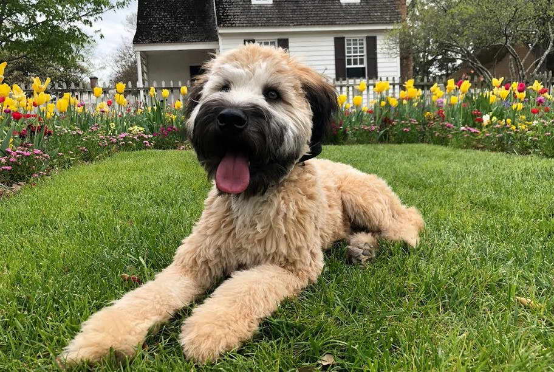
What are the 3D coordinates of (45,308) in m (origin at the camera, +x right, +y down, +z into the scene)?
(-1.07, 0.57, 1.75)

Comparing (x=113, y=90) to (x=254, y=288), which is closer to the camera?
(x=254, y=288)

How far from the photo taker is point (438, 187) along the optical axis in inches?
169

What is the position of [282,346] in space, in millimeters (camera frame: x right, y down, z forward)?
(23, 640, 1506)

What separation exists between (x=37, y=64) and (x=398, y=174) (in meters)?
24.2

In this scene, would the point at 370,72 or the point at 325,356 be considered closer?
the point at 325,356

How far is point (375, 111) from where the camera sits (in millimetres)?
8930

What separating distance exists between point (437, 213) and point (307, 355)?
2.27 metres

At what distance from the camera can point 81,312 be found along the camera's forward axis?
172 cm

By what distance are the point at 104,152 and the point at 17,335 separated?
216 inches

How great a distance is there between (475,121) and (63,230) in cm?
790

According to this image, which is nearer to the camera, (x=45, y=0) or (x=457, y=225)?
(x=457, y=225)

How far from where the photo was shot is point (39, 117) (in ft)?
18.0

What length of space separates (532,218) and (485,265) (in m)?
1.18

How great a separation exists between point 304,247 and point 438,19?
17.3m

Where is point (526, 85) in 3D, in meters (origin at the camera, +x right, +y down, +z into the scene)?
(10.49, -4.22, 15.86)

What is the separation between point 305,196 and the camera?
2146mm

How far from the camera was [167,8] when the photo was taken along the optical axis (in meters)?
21.1

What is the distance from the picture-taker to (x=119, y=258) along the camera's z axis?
2336mm

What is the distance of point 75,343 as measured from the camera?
1403 mm

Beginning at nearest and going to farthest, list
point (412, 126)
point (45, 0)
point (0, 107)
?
point (0, 107) → point (412, 126) → point (45, 0)

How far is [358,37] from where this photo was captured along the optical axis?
1958cm

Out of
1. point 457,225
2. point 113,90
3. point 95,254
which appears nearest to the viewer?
point 95,254
